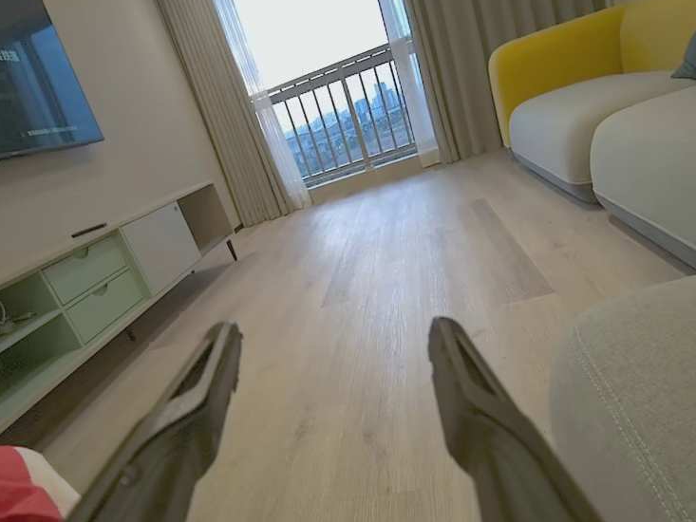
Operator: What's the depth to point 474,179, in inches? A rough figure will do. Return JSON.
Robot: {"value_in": 113}
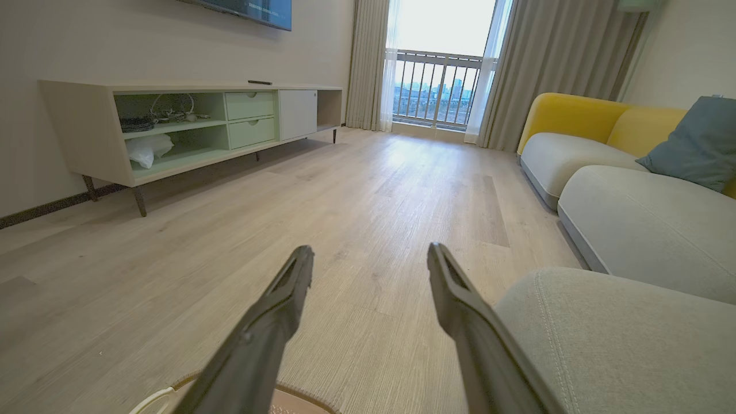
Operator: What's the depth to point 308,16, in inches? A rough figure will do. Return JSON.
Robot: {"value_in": 99}
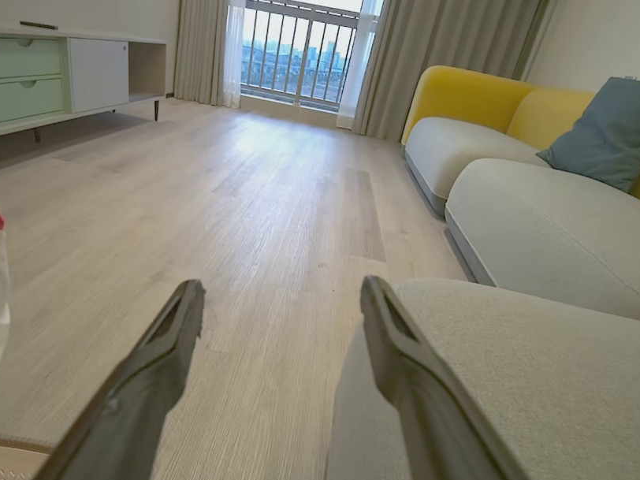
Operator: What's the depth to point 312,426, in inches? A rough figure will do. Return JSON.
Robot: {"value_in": 28}
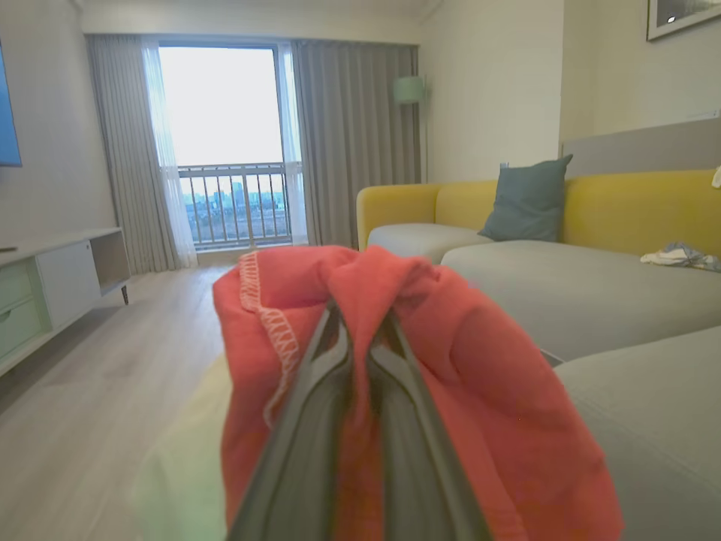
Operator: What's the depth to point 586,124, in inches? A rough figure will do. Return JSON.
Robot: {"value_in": 89}
